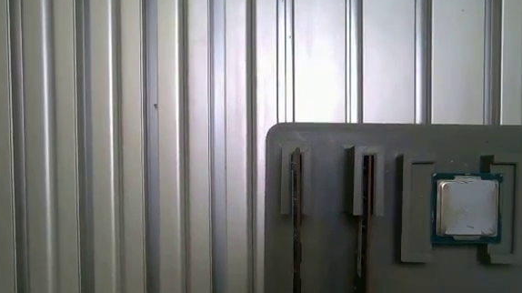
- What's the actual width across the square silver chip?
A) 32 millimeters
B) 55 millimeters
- A
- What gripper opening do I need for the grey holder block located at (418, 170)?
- 15 millimeters.
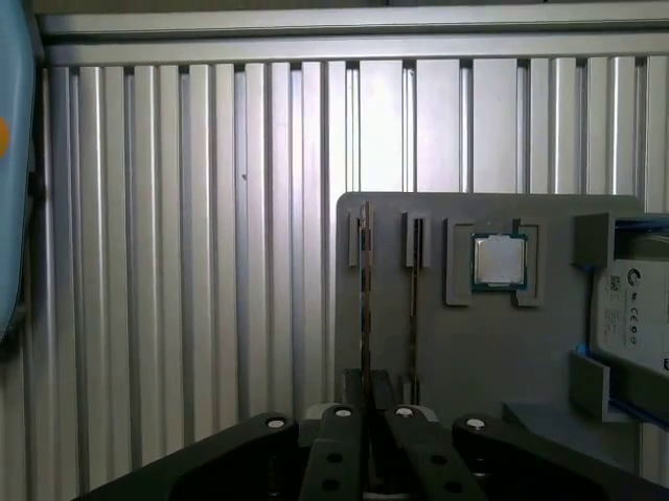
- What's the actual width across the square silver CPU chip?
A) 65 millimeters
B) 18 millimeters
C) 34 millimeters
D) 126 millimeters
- C
